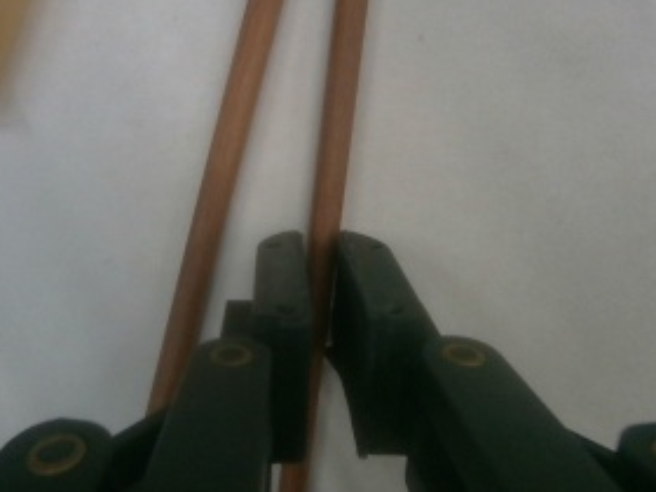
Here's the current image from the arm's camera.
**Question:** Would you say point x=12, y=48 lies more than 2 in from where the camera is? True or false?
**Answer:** true

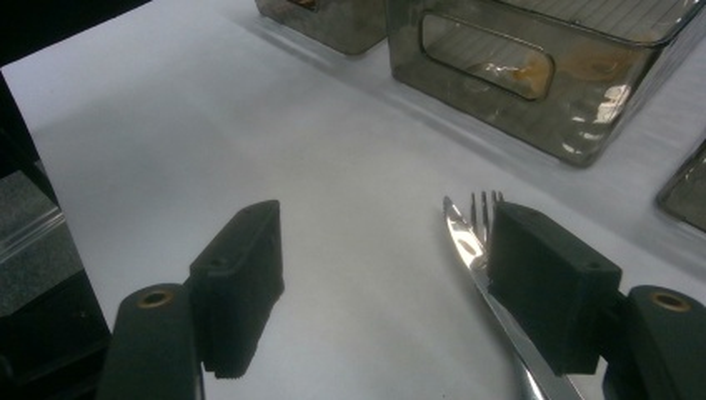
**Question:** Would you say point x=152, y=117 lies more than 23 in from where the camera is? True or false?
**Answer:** false

